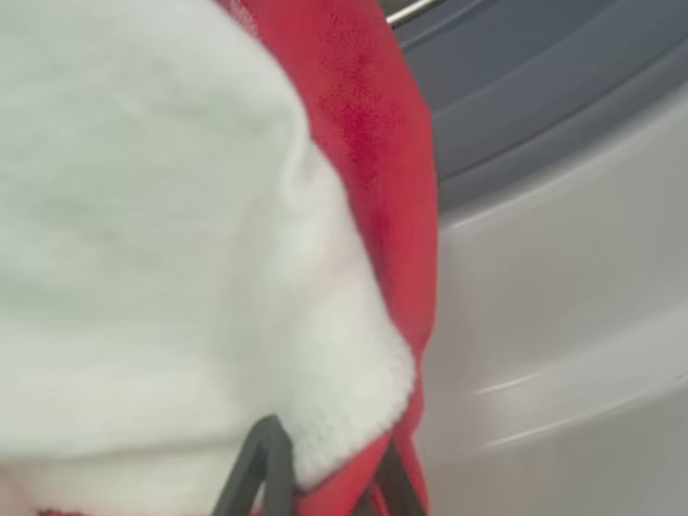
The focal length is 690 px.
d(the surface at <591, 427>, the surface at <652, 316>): 4 cm
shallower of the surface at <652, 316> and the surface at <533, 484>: the surface at <652, 316>
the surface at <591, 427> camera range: 22 cm
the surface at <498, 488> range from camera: 24 cm
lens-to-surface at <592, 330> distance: 21 cm
